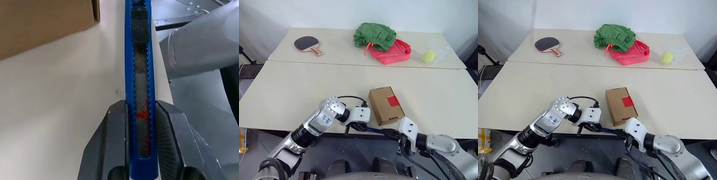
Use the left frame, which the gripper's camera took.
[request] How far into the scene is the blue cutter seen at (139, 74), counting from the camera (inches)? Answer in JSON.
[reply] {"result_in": 4.0}
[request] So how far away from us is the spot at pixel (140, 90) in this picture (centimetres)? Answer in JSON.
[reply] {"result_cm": 9.9}
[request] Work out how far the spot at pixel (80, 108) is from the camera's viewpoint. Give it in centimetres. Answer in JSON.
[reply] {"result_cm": 11.7}
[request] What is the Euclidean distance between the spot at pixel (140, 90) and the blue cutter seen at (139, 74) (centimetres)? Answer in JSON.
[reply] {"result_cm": 0.9}
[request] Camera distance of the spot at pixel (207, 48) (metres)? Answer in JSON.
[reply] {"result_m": 0.294}
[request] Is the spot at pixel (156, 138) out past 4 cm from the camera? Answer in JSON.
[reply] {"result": true}
